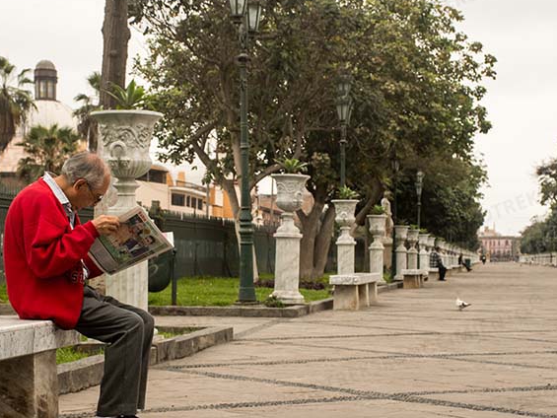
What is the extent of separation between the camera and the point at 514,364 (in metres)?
9.45

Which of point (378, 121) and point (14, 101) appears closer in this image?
point (378, 121)

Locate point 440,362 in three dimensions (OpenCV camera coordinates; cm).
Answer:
(152, 144, 955)

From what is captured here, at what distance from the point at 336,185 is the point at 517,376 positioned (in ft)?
81.3

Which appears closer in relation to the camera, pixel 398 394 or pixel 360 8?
pixel 398 394

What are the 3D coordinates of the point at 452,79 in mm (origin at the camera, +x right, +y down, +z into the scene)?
(6483, -4816, 37768)

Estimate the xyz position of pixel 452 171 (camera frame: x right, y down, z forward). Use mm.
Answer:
(7499, -1640, 43906)

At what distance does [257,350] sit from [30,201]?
19.0ft

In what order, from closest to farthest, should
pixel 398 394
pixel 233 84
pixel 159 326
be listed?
pixel 398 394 < pixel 159 326 < pixel 233 84

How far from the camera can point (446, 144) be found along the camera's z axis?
114 ft

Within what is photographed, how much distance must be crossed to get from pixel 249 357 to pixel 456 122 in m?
26.4

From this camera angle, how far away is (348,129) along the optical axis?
102ft

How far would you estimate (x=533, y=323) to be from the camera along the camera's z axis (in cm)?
1520

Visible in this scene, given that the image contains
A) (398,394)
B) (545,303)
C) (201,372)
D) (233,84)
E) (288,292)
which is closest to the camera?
(398,394)

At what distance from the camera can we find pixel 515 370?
8.95 metres

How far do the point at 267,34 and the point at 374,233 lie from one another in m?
6.03

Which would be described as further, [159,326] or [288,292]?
[288,292]

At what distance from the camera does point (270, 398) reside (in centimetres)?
703

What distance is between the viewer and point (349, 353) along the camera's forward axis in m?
10.4

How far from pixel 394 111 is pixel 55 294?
88.4ft

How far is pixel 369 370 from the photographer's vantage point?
8.85 metres

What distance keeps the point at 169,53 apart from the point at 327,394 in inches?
927

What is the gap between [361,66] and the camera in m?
31.0
